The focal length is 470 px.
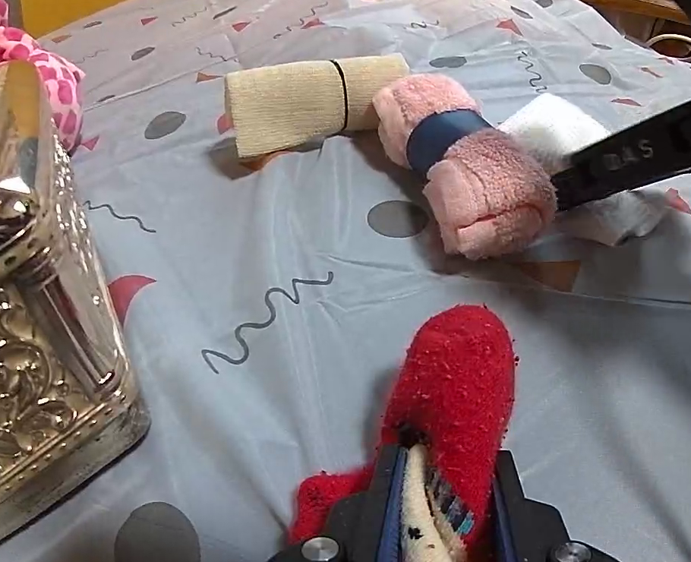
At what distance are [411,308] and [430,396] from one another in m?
0.067

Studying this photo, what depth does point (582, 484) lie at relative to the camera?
115 mm

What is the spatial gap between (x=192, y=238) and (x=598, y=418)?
0.182 metres

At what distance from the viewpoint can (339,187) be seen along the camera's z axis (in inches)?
8.95

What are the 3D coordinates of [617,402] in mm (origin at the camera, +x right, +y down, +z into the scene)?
(91, 40, 134)

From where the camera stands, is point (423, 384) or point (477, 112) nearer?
point (423, 384)

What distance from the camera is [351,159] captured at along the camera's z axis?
0.802ft

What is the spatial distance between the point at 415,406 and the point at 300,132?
0.179 m

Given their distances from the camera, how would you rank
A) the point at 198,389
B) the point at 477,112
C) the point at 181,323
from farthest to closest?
the point at 477,112 > the point at 181,323 > the point at 198,389

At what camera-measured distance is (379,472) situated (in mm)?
96

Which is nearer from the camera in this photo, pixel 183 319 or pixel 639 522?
pixel 639 522

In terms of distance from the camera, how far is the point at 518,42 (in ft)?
1.171

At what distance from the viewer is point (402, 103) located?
0.228 m

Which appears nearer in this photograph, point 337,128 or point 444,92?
point 444,92

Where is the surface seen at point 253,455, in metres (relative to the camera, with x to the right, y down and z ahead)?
(-0.029, 0.051, 0.131)

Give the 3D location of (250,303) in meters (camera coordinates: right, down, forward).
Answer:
(-0.036, 0.008, 0.175)

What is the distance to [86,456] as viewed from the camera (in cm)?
11.8

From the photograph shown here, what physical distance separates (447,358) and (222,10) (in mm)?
551

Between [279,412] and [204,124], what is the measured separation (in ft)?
0.709

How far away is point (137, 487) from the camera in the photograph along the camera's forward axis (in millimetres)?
125

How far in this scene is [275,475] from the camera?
126 millimetres

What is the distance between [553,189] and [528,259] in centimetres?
3.4

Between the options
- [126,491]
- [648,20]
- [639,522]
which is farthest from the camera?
[648,20]
